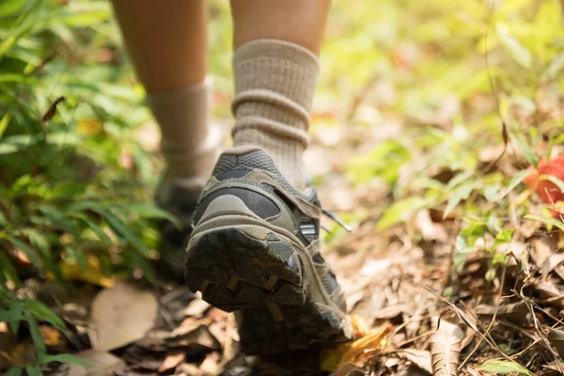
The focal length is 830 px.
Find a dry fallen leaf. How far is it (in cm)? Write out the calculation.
Position in the image: (353, 349)
Edge pixels: (321, 366), (391, 328)
Apparent size = sqrt((391 - 321)**2 + (366 - 328)**2) = 80 px
Real size ~ 6.4 cm
Distance = focal length * real size / apparent size = 830 * 6.4 / 80 = 66.4 cm
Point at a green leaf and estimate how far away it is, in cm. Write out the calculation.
Position in the image: (111, 222)
Edge pixels: (78, 202), (148, 248)
Apparent size = sqrt((148 - 78)**2 + (248 - 202)**2) = 84 px
Real size ~ 7.4 cm
Distance = focal length * real size / apparent size = 830 * 7.4 / 84 = 73.1 cm
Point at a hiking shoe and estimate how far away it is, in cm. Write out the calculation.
Position in the image: (264, 258)
Edge pixels: (221, 156), (304, 348)
Apparent size = sqrt((304 - 221)**2 + (348 - 156)**2) = 209 px
Real size ~ 15.3 cm
Distance = focal length * real size / apparent size = 830 * 15.3 / 209 = 60.8 cm
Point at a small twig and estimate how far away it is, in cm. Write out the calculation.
Position in the image: (470, 324)
Edge pixels: (426, 288), (511, 360)
Apparent size = sqrt((511 - 426)**2 + (360 - 288)**2) = 111 px
Real size ~ 8.3 cm
Distance = focal length * real size / apparent size = 830 * 8.3 / 111 = 62.1 cm
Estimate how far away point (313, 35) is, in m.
0.666
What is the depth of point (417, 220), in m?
0.828
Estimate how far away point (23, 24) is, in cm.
74.7
